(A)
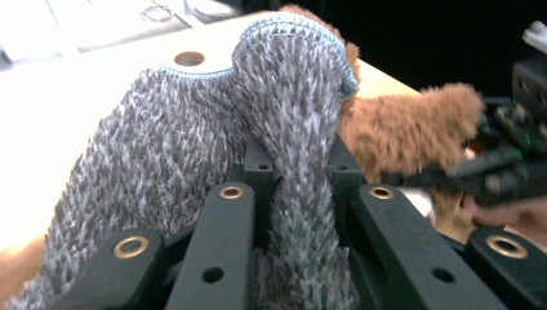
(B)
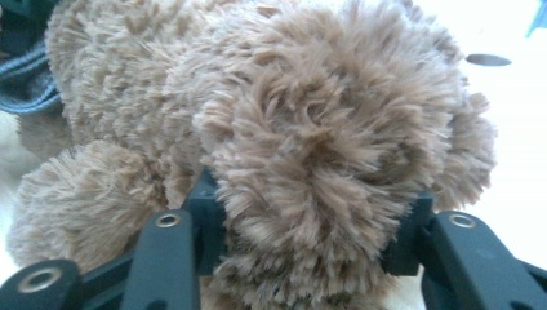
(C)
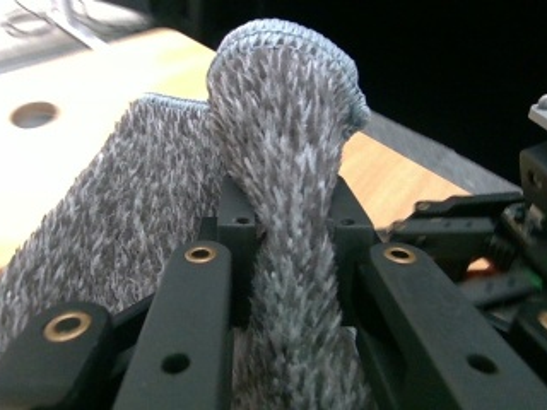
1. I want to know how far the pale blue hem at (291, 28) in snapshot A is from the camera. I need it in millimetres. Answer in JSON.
{"estimate_mm": 103}
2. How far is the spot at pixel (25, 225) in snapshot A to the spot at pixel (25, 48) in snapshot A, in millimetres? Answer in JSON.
{"estimate_mm": 1695}
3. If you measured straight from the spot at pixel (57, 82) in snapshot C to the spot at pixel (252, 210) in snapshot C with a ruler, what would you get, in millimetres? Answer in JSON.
{"estimate_mm": 421}
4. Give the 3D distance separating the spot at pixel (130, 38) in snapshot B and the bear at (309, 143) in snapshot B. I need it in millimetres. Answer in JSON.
{"estimate_mm": 104}
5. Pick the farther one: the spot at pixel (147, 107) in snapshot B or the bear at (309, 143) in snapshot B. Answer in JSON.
{"estimate": "spot at pixel (147, 107) in snapshot B"}
